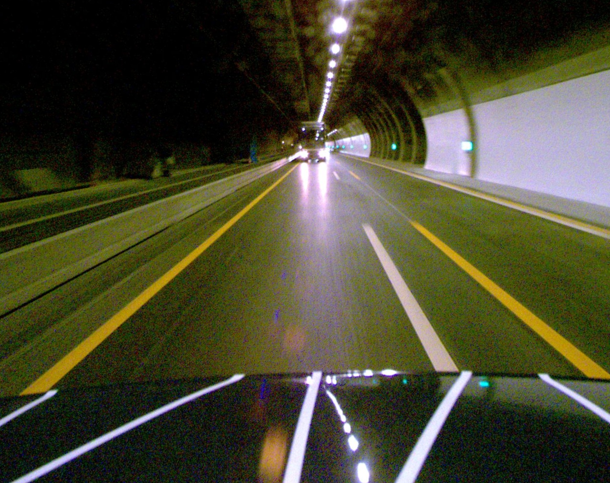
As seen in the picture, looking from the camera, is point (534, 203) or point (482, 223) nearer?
point (482, 223)

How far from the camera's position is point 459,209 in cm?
1097

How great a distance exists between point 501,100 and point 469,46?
2140 millimetres

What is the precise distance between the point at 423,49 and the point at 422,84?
4146mm

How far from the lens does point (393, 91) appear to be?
2803cm

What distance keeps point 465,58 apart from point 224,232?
11.1m

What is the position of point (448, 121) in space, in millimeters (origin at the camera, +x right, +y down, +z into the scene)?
(7044, -5804, 20608)

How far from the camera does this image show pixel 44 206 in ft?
44.7

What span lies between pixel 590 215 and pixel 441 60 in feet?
32.1

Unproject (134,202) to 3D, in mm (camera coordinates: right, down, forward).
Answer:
(-5332, -1276, 14156)

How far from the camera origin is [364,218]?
33.3 feet

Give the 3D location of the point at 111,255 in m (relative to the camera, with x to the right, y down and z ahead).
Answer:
(-2.73, 0.16, 6.56)

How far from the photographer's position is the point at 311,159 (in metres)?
43.4

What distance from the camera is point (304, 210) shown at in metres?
11.4

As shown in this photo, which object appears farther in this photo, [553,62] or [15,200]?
[15,200]

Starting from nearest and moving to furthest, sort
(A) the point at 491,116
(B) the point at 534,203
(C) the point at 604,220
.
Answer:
(C) the point at 604,220 → (B) the point at 534,203 → (A) the point at 491,116

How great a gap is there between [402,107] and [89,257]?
29944mm

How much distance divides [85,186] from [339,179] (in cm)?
1113

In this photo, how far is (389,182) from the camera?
1870cm

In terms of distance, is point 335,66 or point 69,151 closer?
point 69,151

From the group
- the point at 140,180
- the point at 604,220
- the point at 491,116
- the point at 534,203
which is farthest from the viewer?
the point at 140,180

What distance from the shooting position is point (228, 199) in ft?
46.9

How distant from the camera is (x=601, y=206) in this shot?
31.7 ft
